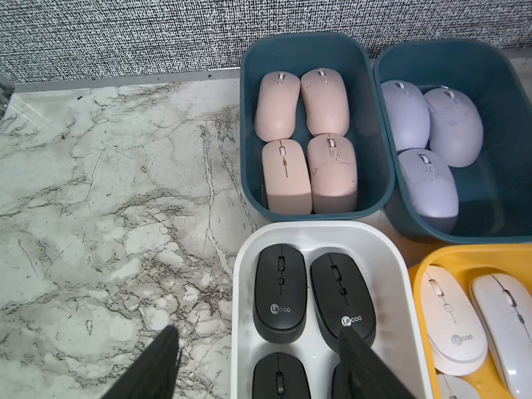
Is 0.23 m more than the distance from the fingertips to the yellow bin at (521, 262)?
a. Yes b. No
b.

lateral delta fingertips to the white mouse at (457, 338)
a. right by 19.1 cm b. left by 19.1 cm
a.

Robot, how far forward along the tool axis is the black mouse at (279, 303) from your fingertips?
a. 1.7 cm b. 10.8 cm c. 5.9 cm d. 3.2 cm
b.

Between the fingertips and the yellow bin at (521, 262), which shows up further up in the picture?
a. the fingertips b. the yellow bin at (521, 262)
b.

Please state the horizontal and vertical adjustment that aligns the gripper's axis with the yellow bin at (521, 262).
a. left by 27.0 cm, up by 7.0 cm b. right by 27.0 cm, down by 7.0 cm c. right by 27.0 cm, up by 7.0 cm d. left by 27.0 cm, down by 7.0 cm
b.

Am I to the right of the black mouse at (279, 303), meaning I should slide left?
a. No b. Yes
a.

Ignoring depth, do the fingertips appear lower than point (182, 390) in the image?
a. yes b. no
b.

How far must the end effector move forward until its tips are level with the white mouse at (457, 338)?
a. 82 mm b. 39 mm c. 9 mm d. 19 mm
a.

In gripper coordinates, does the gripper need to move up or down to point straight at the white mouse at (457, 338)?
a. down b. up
a.

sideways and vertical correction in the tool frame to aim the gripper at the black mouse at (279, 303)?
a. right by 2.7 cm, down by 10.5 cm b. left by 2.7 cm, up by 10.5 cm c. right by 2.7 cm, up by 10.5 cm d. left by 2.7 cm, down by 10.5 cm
a.

